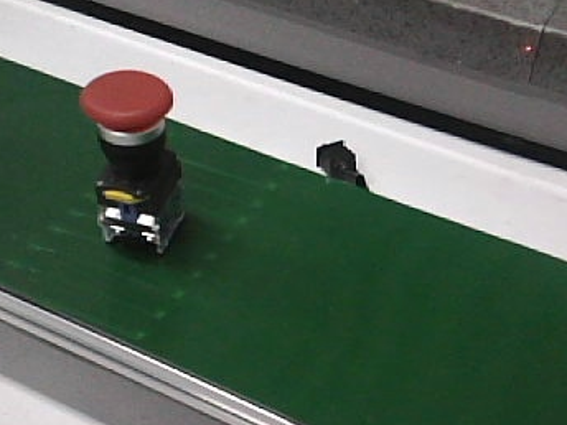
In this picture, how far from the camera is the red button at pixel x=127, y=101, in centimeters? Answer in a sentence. The z-distance from the camera to the red button at pixel x=127, y=101 is 31.6 centimeters.
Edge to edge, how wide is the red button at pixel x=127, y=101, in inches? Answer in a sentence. A grasp on the red button at pixel x=127, y=101 requires a jaw opening of about 1.4 inches.
